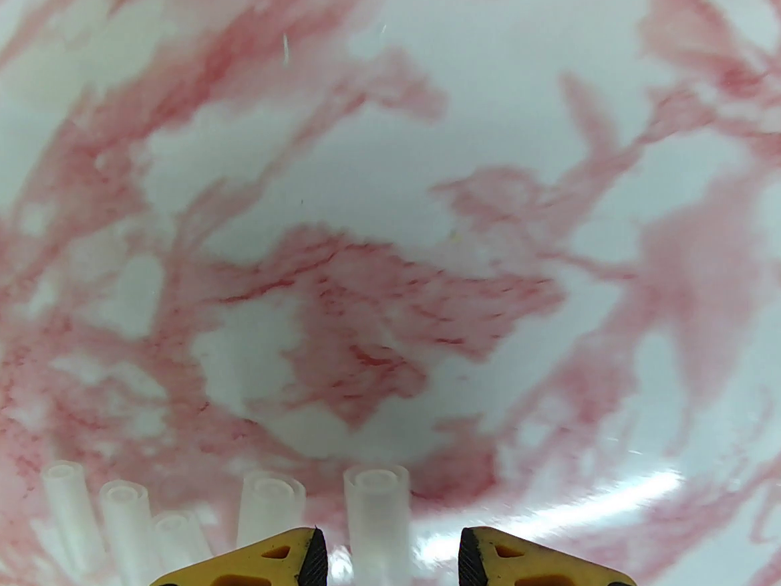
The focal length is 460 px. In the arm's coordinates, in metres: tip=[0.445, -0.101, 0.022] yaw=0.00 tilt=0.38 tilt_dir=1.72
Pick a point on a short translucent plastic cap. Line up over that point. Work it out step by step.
Short translucent plastic cap: at (377, 492)
Where the gripper would land: (370, 497)
Error right in the image ~ 0.001 m
Error up in the image ~ 0.002 m
Image right, in the arm's axes = (cos(yaw), sin(yaw)) = (cos(0.00), sin(0.00)) = (1.000, 0.000)
Image up, in the arm's axes = (-sin(yaw), cos(yaw)) = (0.000, 1.000)
Move = error right * image right + error up * image up = 0.001 * (1.000, 0.000) + 0.002 * (0.000, 1.000) = (0.001, 0.002) m
New position = tip + move = (0.445, -0.101) + (0.001, 0.002) = (0.446, -0.099) m
Length of the move = sqrt(0.001**2 + 0.002**2) = 0.002 m
Lined up already (within 0.02 m)? 0.002 < 0.02, so yes
